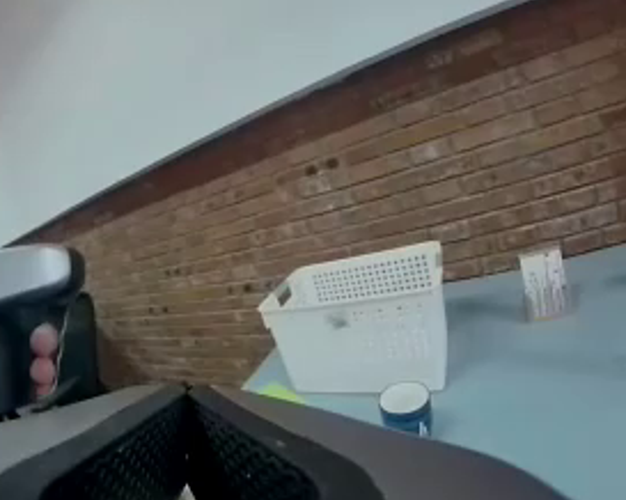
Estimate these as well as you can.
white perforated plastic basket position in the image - (358,310)
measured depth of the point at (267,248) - 125.9 centimetres
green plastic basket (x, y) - Green plastic basket not found
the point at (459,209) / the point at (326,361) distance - 59.3 centimetres
